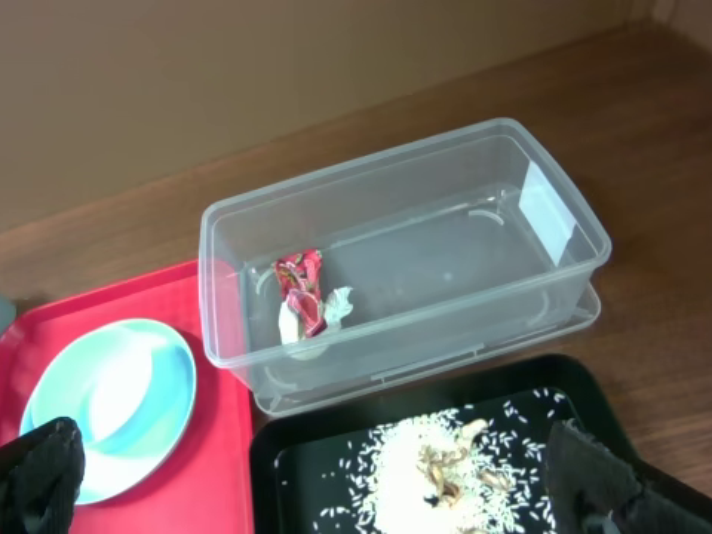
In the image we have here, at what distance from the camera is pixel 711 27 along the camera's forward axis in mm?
637

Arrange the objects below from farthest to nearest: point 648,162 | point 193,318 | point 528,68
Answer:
point 528,68
point 648,162
point 193,318

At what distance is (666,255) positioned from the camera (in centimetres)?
47.0

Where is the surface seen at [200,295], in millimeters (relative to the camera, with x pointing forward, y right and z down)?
(393, -130, 24)

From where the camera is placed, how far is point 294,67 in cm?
61.2

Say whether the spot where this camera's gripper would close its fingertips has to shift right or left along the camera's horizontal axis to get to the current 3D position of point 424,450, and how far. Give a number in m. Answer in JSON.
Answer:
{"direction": "right", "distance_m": 0.063}

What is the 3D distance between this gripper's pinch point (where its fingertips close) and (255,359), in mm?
271

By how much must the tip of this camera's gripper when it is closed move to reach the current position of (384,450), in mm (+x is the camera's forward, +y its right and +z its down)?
(300, 32, 114)

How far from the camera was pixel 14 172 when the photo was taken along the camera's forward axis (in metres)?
0.604

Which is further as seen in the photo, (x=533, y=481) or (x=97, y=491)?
(x=97, y=491)

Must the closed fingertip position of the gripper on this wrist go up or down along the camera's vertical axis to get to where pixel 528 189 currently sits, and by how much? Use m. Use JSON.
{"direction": "up", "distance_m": 0.108}

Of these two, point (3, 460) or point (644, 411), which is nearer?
point (3, 460)

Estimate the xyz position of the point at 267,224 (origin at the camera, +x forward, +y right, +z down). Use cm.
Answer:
(48.8, -9.1, -4.3)

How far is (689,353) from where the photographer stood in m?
0.411

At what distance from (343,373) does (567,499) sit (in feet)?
1.094

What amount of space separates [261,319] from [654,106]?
1.708ft

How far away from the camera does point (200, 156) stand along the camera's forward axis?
2.194 ft

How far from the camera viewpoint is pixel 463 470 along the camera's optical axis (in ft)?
1.233

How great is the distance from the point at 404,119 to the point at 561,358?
394mm

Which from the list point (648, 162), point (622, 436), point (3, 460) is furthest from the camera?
point (648, 162)

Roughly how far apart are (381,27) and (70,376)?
54.7cm

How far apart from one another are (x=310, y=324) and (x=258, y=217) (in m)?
0.126

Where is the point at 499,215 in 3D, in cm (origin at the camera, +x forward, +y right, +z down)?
(52.0, 14.9, -5.4)

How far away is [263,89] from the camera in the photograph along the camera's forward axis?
62.2 cm

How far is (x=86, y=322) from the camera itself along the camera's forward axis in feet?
1.730

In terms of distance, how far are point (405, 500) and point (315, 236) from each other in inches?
10.71
